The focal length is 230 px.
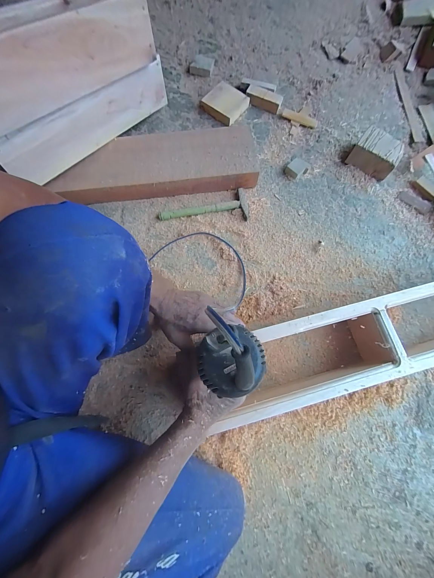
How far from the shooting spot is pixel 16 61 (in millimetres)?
390

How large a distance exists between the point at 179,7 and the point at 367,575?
5.468ft

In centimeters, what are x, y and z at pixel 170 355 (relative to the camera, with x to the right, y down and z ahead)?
(-10.9, 15.5, 53.4)

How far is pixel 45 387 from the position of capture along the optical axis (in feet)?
0.821

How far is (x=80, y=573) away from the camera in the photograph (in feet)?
0.748

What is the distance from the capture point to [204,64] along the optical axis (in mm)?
753

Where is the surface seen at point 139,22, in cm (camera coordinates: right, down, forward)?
(-16.5, -57.0, 49.1)

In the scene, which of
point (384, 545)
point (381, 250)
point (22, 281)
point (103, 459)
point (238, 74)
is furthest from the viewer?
point (238, 74)

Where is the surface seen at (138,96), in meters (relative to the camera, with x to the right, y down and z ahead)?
(-0.204, -0.501, 0.596)

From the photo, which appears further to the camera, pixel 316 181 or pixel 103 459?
pixel 316 181

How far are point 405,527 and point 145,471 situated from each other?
1.781ft

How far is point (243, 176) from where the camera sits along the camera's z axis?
607 millimetres

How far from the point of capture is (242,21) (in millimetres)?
827

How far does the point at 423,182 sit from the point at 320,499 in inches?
33.06

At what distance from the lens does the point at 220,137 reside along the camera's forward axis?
2.028 ft

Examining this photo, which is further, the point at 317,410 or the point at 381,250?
the point at 381,250

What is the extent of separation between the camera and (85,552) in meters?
0.239

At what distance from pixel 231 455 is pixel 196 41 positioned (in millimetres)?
1246

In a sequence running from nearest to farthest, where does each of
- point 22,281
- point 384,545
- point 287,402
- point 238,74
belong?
point 22,281 → point 287,402 → point 384,545 → point 238,74

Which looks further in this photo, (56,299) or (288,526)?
(288,526)

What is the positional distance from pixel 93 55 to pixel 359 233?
72.8 centimetres

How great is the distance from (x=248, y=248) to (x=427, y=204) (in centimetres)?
51.6

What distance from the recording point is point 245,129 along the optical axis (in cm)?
62.2
